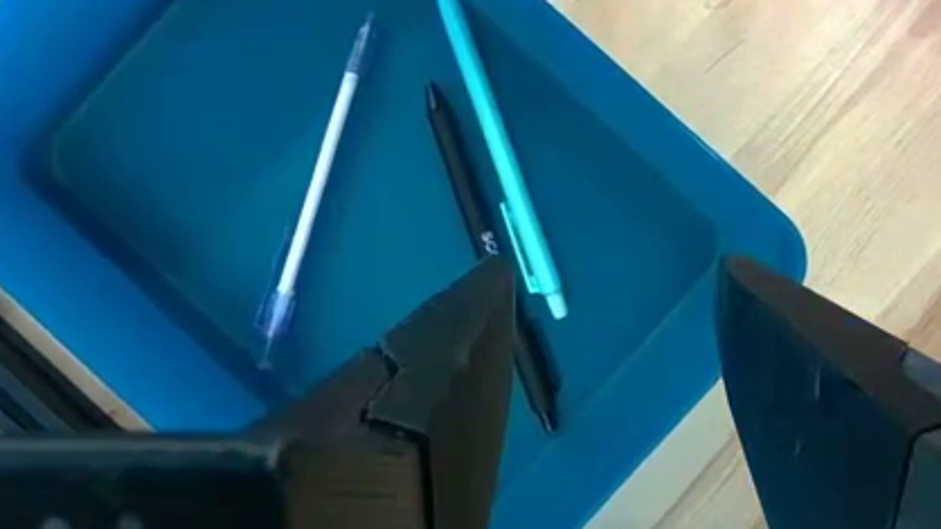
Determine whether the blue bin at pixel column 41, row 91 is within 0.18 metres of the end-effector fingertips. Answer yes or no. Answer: no
